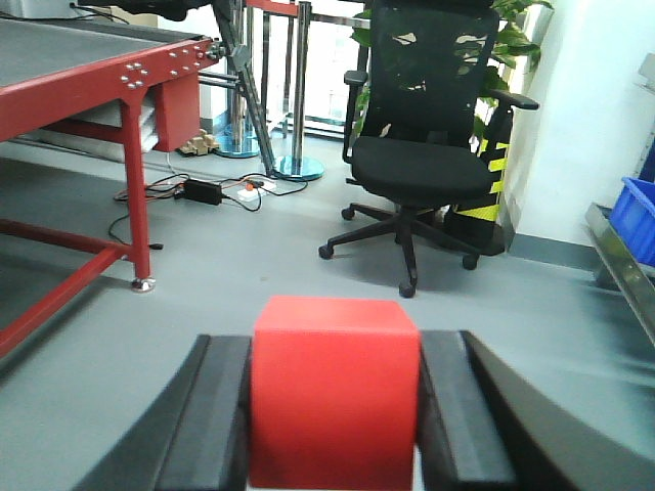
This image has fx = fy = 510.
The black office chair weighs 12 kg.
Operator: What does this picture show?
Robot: A room with a grey floor, a black office chair, a red-framed table on the left, cables on the floor, a blue bin at the right edge, and a red block-like object between dark gripper fingers in the foreground.
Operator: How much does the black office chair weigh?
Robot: 12 kg
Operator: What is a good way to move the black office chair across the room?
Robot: Roll it gently on its wheels.
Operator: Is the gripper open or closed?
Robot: Closed around a red object.
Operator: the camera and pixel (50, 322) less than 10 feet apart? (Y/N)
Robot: Y
